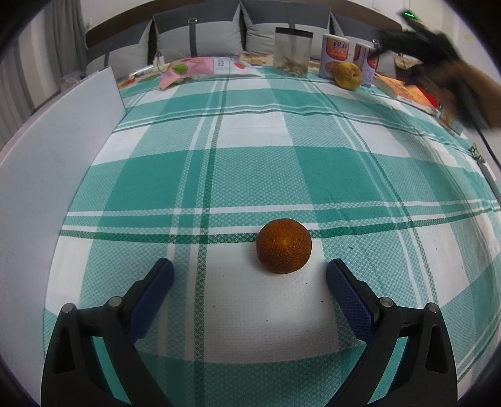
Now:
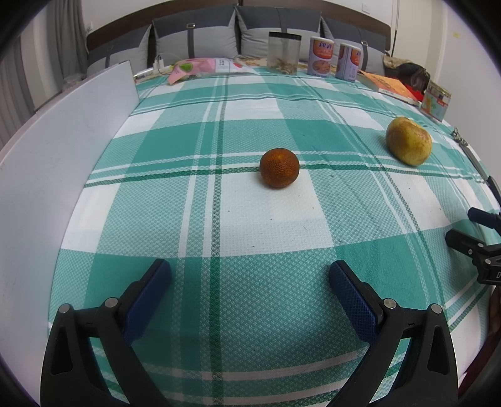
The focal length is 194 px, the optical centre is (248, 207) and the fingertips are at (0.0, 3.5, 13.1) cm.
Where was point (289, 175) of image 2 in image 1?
[296, 266]
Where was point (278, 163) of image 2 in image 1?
[282, 253]
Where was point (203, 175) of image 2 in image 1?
[183, 244]
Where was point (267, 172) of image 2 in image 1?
[267, 263]
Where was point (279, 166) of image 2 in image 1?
[283, 257]
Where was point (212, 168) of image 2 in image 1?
[195, 234]
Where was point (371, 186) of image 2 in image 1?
[396, 256]
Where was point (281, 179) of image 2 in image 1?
[284, 270]
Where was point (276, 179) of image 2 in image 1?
[278, 269]
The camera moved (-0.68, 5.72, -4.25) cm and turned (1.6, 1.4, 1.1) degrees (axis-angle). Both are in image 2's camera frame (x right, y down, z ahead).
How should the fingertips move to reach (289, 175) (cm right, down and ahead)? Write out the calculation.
In image 1: (296, 266)
Lens distortion: small
Without the rotation = (296, 266) rotated by (-1.6, -1.4, -1.1) degrees = (293, 271)
Shift in y = 271 - 175 = 96 px
Pixels from centre = 271 - 207 = 64 px
Depth = (focal length * move down - pixels from centre * move ahead) / shift = (194 * 5.72 - 64 * (-4.25)) / 96 = (1109.68 - (-272)) / 96 = 1381.68 / 96 = 14.4 cm
Right of the camera: about 3.2 cm
Down from the camera: about -2.4 cm
From the fingertips = (right, down, depth) - fingertips = (3.2, -2.4, 14.4) - (0.0, 3.5, 13.1) = (3.2, -5.9, 1.3) cm
Is that point where the fingertips would close? no
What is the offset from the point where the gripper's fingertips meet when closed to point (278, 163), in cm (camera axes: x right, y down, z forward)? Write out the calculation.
In image 1: (282, 253)
Lens distortion: small
Without the rotation = (282, 253) rotated by (-1.6, -1.4, -1.1) degrees = (278, 258)
Shift in y = 258 - 163 = 95 px
Pixels from centre = 258 - 207 = 51 px
Depth = (focal length * move down - pixels from centre * move ahead) / shift = (194 * 5.72 - 51 * (-4.25)) / 95 = (1109.68 - (-216.75)) / 95 = 1326.43 / 95 = 14.0 cm
Right of the camera = (x - centre x) * depth / focal length = (278 - 248) * 14.0 / 194 = 2.2 cm
Down from the camera = (y - centre y) * depth / focal length = (163 - 207) * 14.0 / 194 = -3.2 cm
From the fingertips = (right, down, depth) - fingertips = (2.2, -3.2, 14.0) - (0.0, 3.5, 13.1) = (2.2, -6.7, 0.9) cm
Is that point where the fingertips would close? no
